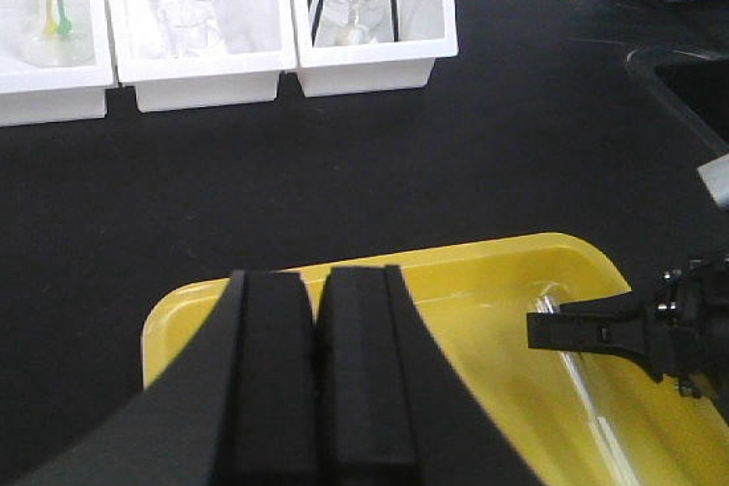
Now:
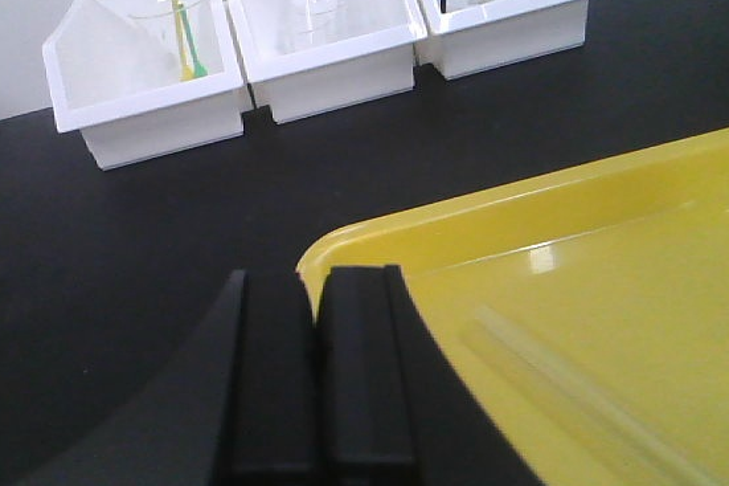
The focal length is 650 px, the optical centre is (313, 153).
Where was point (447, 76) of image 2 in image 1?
[307, 94]
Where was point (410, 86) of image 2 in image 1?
[273, 98]
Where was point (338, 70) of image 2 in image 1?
[208, 78]
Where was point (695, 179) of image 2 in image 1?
[468, 276]
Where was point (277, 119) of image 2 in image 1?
[142, 108]
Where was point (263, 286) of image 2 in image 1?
on the gripper
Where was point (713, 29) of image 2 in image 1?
[526, 98]
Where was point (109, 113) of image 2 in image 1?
out of view
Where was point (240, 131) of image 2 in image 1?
[102, 114]
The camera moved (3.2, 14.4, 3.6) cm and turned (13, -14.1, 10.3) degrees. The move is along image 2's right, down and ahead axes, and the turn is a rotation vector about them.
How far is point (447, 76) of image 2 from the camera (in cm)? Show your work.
In image 1: (307, 94)
Lens distortion: small
Without the rotation = (307, 94) rotated by (-13, 14.1, -10.3) degrees = (473, 230)
Parallax in y = 230 - 76 = 154 px
Pixels from centre = 230 - 153 = 77 px
Depth = (focal length · move down - pixels from centre · move ahead) / parallax = (650 · 14.4 - 77 · 3.6) / 154 = (9360 - 277.2) / 154 = 9082.8 / 154 = 59.0 cm
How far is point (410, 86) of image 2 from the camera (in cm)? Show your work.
In image 1: (273, 98)
Lens distortion: small
Without the rotation = (273, 98) rotated by (-13, 14.1, -10.3) degrees = (439, 240)
Parallax in y = 240 - 86 = 154 px
Pixels from centre = 240 - 153 = 87 px
Depth = (focal length · move down - pixels from centre · move ahead) / parallax = (650 · 14.4 - 87 · 3.6) / 154 = (9360 - 313.2) / 154 = 9046.8 / 154 = 58.7 cm
